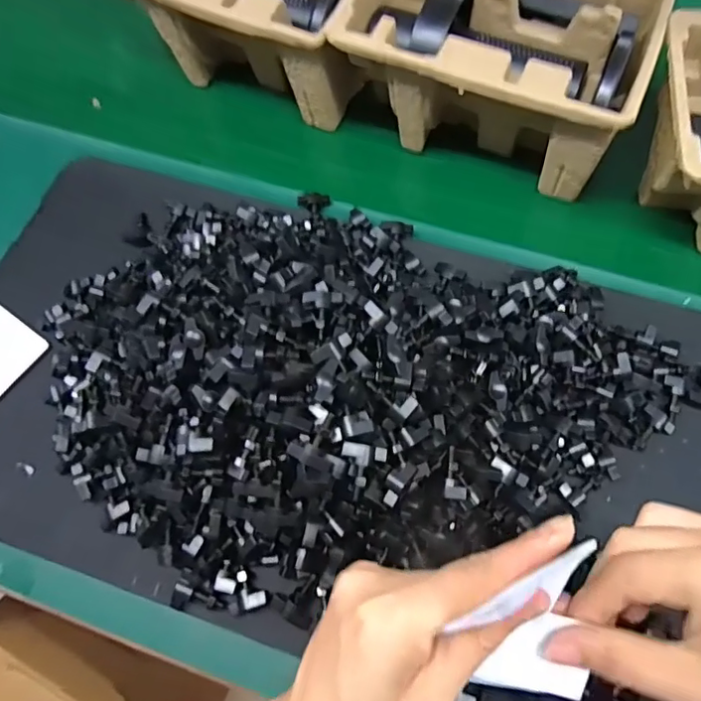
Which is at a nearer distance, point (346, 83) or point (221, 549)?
point (221, 549)

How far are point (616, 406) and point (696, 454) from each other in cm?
6.5

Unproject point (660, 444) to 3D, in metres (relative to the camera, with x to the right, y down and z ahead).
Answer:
(0.214, 0.064, 0.363)

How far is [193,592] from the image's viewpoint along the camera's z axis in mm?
359

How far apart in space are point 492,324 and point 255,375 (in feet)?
0.521

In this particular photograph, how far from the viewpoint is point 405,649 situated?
0.196 metres

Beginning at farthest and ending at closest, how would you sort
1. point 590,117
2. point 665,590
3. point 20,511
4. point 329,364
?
1. point 20,511
2. point 590,117
3. point 329,364
4. point 665,590

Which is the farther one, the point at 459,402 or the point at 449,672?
the point at 459,402

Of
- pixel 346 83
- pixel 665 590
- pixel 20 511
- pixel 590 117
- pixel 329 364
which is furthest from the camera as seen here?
pixel 346 83

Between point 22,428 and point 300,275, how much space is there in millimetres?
234

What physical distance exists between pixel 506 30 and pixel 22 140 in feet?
1.494

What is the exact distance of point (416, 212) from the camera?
516 millimetres

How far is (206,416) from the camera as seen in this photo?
1.134ft

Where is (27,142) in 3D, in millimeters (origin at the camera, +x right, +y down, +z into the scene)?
(-305, -199, 554)

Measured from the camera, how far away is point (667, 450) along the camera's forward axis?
0.362 m

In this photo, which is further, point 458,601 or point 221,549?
point 221,549

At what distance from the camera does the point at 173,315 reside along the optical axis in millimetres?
366

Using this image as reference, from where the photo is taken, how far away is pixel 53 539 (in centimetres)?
39.7

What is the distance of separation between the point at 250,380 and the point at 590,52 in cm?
34.5

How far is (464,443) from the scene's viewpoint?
1.165ft

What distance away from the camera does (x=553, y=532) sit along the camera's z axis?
0.691 ft

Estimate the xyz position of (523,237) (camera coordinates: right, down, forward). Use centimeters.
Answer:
(15.6, -10.1, 47.8)

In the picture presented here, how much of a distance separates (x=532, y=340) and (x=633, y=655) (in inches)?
8.03
